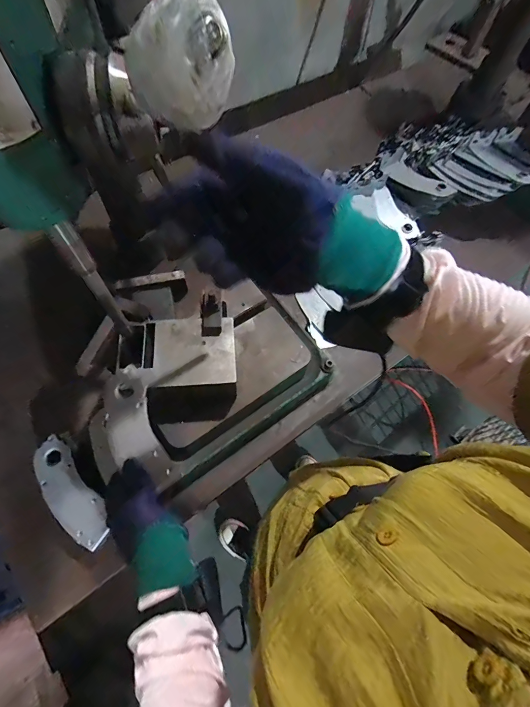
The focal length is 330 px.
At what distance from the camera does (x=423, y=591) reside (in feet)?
0.61

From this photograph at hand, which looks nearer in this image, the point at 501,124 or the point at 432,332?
the point at 432,332

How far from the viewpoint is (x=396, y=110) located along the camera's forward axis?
1053 millimetres

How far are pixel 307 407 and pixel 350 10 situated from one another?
5.183ft

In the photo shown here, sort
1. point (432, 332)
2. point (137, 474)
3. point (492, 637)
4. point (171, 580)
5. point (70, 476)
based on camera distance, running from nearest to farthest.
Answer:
point (492, 637) → point (432, 332) → point (171, 580) → point (137, 474) → point (70, 476)

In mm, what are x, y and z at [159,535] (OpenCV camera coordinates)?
(-130, 222, 409)

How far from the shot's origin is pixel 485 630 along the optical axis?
6.23 inches

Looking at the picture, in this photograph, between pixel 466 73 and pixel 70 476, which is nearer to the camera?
pixel 70 476

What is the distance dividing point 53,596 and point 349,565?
51.1 cm

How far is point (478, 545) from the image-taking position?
19.6 centimetres

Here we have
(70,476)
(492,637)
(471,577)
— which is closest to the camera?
(492,637)

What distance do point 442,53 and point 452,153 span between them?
0.75 m

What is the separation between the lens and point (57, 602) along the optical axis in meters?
0.50

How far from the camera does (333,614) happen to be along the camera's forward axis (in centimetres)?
19.8

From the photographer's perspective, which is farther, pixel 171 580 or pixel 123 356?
pixel 123 356

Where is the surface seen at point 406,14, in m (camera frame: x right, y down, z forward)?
(0.542, -1.300, 1.282)

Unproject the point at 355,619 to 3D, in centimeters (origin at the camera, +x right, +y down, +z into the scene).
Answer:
(5.1, 15.1, 19.0)

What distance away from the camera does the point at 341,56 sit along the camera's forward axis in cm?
141.9

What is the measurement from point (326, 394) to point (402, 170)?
23.21 inches

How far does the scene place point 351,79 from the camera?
4.877 ft

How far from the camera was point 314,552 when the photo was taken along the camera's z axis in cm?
26.0

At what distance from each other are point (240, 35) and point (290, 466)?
152.3cm

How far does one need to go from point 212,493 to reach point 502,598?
20.06 inches
